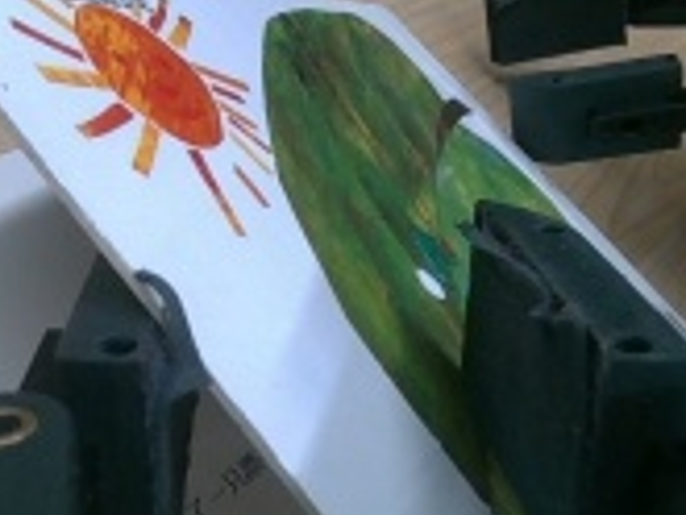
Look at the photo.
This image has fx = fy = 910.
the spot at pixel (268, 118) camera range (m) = 0.144
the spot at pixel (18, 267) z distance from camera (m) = 0.150
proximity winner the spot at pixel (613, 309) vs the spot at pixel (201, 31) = spot at pixel (613, 309)
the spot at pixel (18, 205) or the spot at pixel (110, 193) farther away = spot at pixel (18, 205)
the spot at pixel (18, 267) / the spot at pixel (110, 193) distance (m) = 0.071
